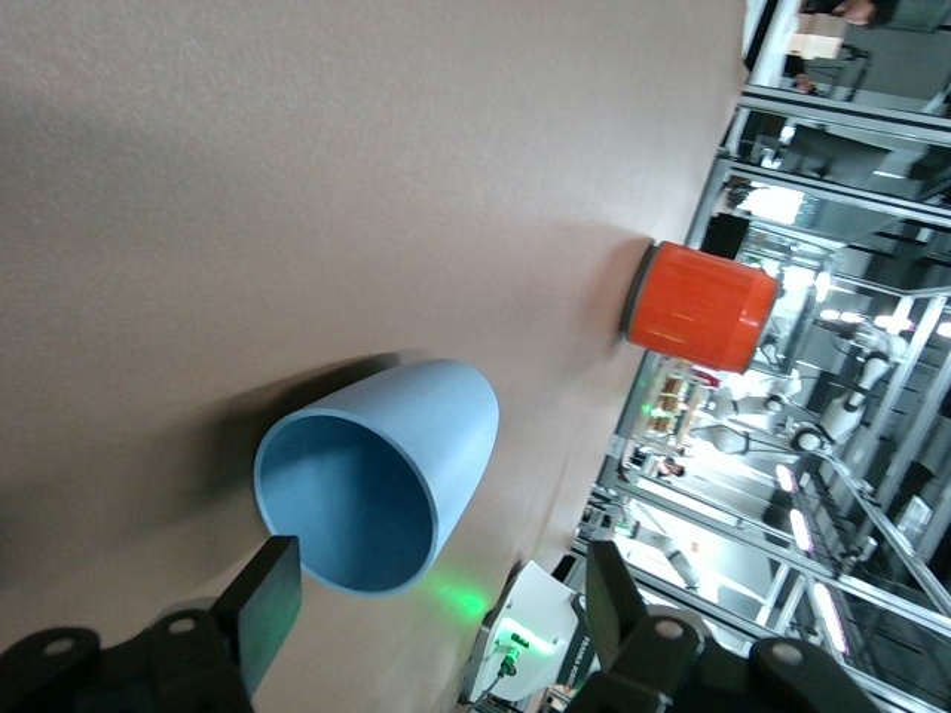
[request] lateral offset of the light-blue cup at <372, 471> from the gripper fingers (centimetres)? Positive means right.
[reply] -4.1
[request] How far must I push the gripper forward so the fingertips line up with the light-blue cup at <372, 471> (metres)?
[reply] 0.108
